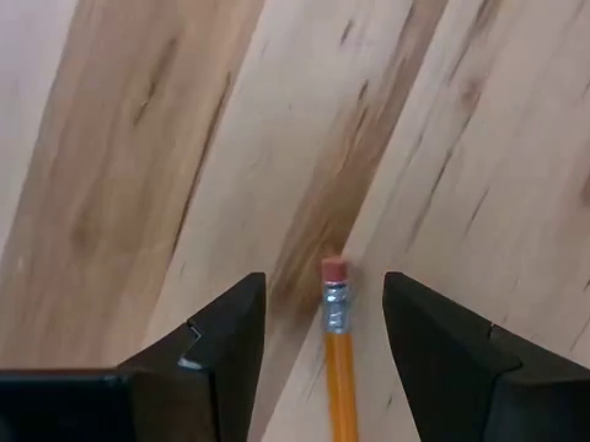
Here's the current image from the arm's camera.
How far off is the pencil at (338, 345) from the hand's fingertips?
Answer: 0.6 inches.
